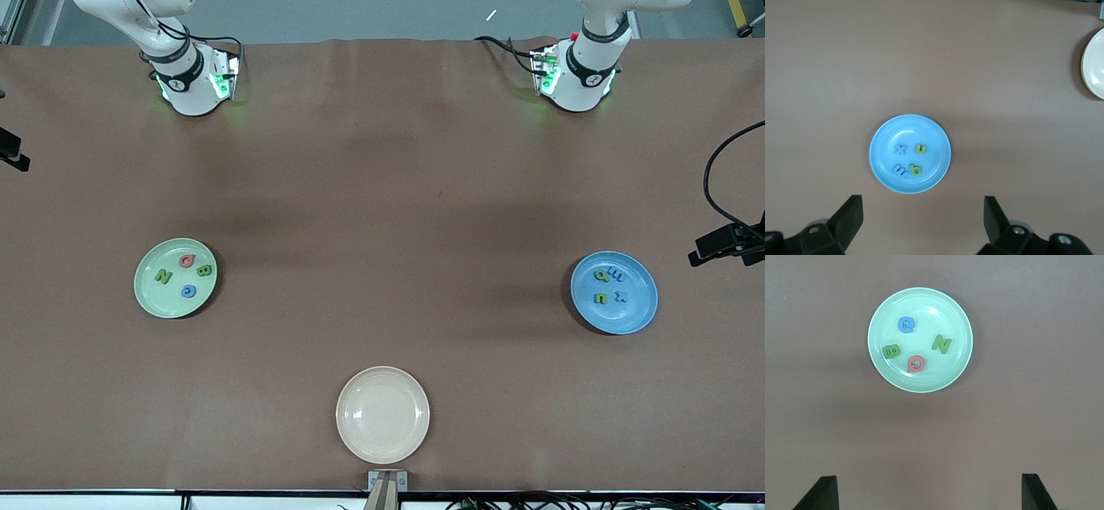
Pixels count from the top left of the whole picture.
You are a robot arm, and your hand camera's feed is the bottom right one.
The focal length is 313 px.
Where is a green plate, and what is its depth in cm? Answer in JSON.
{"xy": [932, 304], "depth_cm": 59.4}
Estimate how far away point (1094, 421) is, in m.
0.632
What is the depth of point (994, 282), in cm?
58.9
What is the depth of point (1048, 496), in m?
0.124
